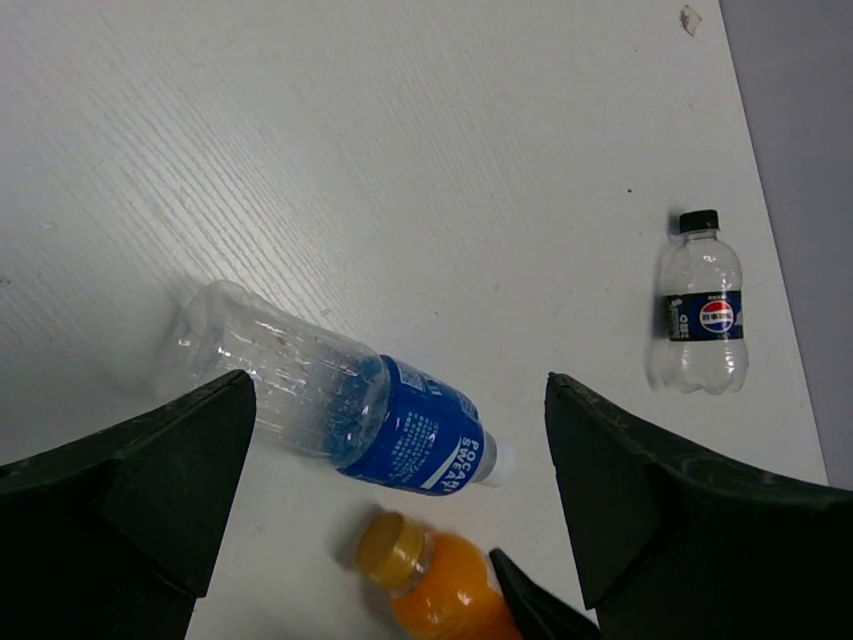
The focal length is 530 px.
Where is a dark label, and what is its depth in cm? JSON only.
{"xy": [700, 316], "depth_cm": 43.0}
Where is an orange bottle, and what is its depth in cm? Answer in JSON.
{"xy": [440, 580], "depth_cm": 30.2}
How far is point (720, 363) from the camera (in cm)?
43.0
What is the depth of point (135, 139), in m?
0.23
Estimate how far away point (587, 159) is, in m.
0.39
